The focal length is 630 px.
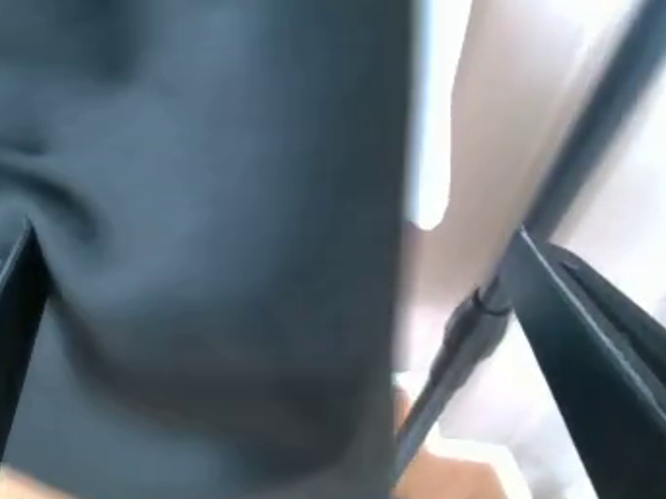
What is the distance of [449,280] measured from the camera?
1.016 meters

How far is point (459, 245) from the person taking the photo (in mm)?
977

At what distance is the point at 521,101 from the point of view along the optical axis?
772 millimetres

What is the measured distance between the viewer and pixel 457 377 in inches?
17.13

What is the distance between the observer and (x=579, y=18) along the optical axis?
2.213 ft

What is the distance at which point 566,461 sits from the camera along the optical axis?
3.520 feet

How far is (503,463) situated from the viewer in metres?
1.210

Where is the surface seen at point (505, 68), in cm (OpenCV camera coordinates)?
(19.0, -20.2, 75.5)

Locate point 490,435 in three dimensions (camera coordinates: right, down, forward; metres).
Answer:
(0.282, 0.340, 1.180)

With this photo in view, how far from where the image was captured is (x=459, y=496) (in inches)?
46.38

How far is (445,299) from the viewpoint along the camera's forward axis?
3.443 ft

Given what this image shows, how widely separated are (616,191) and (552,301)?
0.651 meters

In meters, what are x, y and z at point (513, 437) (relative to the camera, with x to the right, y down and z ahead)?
(0.311, 0.331, 1.141)
